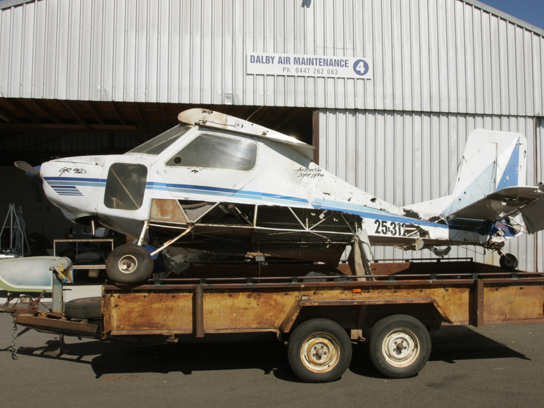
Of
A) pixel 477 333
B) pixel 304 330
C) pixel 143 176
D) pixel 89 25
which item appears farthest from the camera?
pixel 89 25

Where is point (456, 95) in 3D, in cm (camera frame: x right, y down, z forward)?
(495, -290, 1068)

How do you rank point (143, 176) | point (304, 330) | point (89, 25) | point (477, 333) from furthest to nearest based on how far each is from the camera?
point (89, 25)
point (477, 333)
point (143, 176)
point (304, 330)

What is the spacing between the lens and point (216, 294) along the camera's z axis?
4941 millimetres

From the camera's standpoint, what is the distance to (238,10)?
1023cm

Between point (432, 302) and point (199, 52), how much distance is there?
805cm

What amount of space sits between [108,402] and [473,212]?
5.68m

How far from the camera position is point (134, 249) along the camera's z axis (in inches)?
198

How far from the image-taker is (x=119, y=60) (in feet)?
32.9

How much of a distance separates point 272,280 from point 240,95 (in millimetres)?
5443

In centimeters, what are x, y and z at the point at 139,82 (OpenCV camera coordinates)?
(-318, -294, 1004)

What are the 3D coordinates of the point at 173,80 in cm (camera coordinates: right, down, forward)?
(-240, -301, 1007)

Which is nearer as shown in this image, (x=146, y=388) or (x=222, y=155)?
(x=146, y=388)

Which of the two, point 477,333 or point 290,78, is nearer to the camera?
point 477,333

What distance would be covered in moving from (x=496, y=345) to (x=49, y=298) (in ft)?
29.5

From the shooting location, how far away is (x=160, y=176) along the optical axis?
575 centimetres

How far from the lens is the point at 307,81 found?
1032 centimetres

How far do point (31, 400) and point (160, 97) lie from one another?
7220mm

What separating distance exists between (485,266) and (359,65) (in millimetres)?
5967

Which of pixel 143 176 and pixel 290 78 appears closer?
pixel 143 176

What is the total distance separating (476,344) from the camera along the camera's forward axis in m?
6.43

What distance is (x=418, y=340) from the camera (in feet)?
16.2

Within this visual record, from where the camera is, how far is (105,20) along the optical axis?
9.99 m
